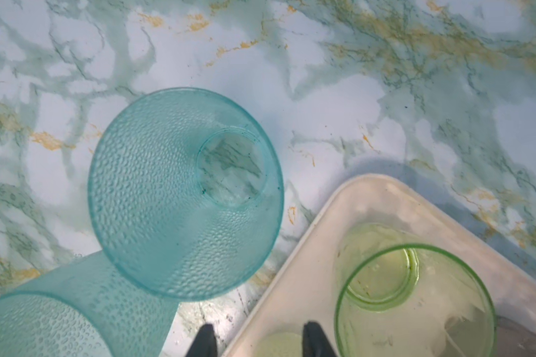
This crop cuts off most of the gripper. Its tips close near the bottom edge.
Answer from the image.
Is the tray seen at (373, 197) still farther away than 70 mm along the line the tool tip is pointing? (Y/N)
Y.
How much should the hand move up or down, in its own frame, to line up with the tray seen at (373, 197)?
48 mm down.
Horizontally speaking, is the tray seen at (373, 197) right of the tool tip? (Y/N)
Y.
